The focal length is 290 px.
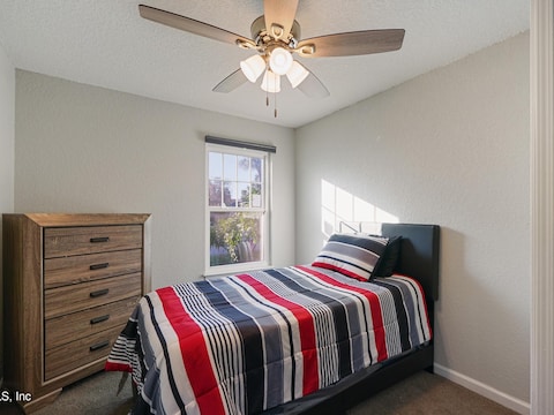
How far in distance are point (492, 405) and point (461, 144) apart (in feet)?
5.81

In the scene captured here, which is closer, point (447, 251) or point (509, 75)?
point (509, 75)

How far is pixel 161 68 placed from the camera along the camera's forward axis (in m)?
2.32

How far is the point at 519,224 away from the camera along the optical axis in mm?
1740

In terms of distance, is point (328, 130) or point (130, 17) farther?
point (328, 130)

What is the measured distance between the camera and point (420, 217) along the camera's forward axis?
231 centimetres

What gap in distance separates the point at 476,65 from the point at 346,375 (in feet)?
7.30

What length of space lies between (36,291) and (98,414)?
861 millimetres

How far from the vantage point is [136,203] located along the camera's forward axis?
2848mm

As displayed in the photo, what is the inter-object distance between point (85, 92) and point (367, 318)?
2.94 metres

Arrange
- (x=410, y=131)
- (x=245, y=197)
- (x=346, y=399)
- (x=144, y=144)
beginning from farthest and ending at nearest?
(x=245, y=197) > (x=144, y=144) > (x=410, y=131) > (x=346, y=399)

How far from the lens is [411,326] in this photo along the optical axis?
6.48 feet

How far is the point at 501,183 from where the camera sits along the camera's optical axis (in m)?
1.83

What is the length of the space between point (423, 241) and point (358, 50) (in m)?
1.50

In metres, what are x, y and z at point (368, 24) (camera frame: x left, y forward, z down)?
(-0.55, 1.69, -1.09)

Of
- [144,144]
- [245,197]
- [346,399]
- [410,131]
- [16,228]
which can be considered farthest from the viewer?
[245,197]

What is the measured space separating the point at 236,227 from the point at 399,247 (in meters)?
1.91

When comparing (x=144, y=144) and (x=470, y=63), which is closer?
(x=470, y=63)

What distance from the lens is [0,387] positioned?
2.07 m

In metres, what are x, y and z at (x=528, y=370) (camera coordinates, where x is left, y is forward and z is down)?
(-1.55, 1.68, 1.00)

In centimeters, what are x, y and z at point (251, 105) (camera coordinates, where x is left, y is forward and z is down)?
(27, 307, -108)

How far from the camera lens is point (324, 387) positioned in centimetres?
155

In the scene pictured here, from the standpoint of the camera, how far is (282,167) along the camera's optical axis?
3.74 m
